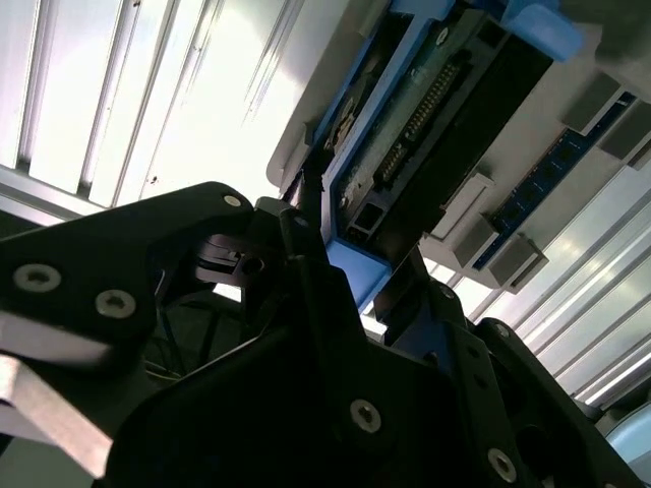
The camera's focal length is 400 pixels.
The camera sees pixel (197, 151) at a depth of 26.7 cm.
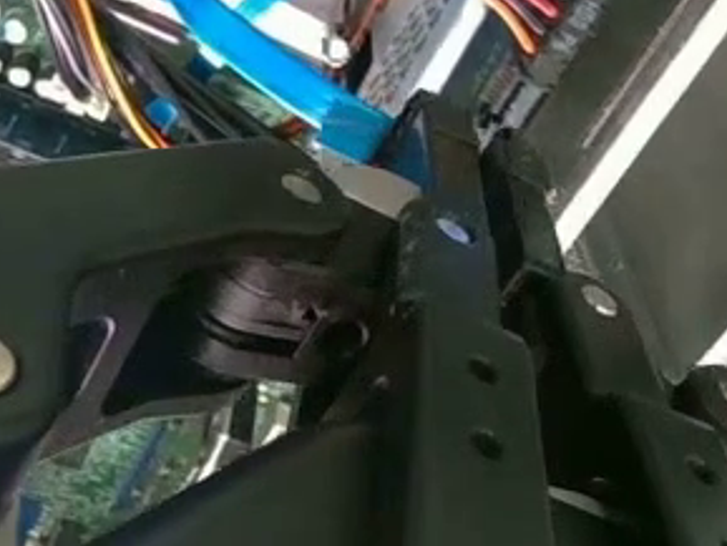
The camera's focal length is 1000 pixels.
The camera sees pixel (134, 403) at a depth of 10.7 cm.
